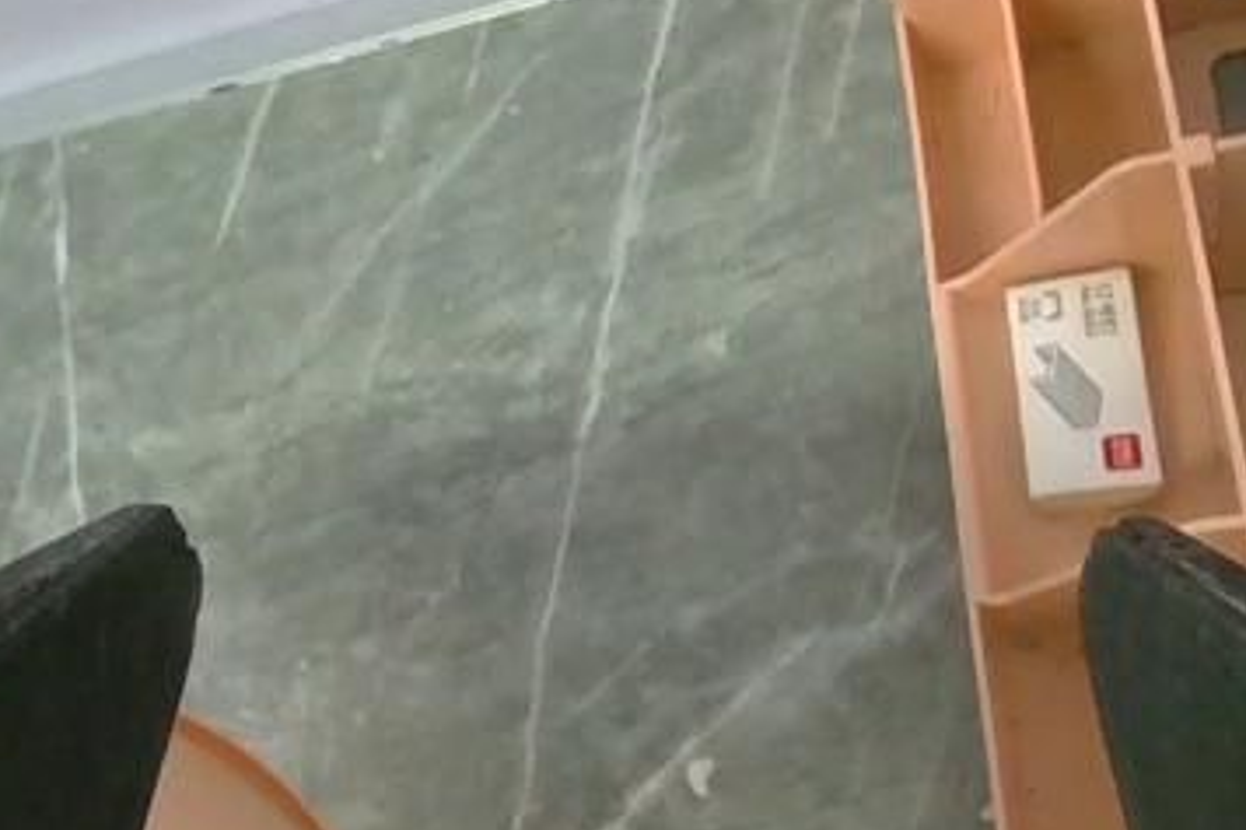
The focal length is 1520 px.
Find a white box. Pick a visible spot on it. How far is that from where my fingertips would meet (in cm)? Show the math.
Where the fingertips would meet: pixel (633, 552), depth ≈ 14.9 cm
White box: pixel (1083, 365), depth ≈ 36.1 cm
Forward = object depth - fingertip depth = 36.1 - 14.9 = 21.2 cm
Right of the fingertips ≈ 9.9 cm
Down from the fingertips ≈ -1.7 cm
Total distance = sqrt(forward^2 + right^2 + down^2) = sqrt(21.2^2 + 9.9^2 + (-1.7)^2) = 23.5 cm
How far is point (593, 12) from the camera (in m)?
0.495
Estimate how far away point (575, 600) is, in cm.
42.9
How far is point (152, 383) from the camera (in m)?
0.503
